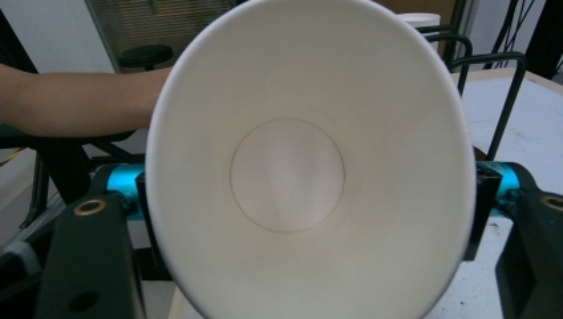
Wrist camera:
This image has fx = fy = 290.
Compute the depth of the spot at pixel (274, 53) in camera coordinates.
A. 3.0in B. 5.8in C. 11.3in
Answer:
A
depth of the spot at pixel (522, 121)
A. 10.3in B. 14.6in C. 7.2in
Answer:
B
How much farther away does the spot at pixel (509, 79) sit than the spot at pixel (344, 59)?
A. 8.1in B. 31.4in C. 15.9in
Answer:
C
